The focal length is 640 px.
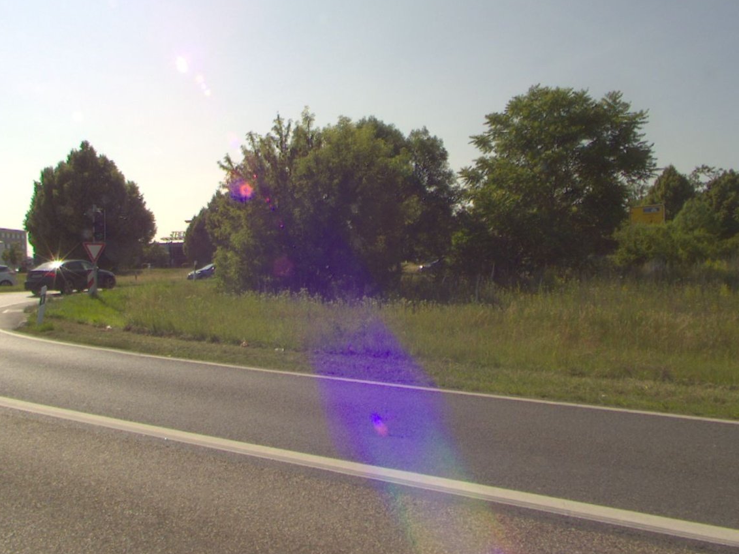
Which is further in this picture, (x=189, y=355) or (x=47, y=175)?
(x=47, y=175)

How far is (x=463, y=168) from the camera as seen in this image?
37.4 metres

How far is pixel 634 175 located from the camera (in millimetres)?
31697

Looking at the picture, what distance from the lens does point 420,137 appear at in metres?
31.2

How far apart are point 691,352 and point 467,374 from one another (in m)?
4.59

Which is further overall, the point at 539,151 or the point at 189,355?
the point at 539,151

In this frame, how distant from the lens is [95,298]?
21.6 metres

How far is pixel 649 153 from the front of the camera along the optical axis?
1269 inches

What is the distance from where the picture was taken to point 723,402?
313 inches

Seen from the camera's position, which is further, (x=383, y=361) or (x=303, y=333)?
(x=303, y=333)

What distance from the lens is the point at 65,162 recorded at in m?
47.4

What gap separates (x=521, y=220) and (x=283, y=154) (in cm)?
1136

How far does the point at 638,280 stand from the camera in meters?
26.6

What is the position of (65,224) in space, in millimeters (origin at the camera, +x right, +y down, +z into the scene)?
(-22494, -3690, 45284)

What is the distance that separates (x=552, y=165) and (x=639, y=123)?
6.65m

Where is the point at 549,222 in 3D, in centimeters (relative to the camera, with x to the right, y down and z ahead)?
(879, -258, 3284)

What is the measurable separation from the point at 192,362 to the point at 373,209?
14467 mm

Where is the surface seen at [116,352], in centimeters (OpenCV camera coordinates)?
(-449, 128, 1100)

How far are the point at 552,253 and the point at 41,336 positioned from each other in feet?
74.5

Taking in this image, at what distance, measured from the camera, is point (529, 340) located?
1220 cm

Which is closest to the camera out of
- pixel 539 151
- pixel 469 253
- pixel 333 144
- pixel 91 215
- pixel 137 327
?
pixel 137 327

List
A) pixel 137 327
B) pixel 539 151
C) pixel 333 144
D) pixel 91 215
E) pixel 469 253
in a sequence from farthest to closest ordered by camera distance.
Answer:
pixel 91 215, pixel 539 151, pixel 469 253, pixel 333 144, pixel 137 327

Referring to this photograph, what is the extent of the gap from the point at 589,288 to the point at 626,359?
1555cm
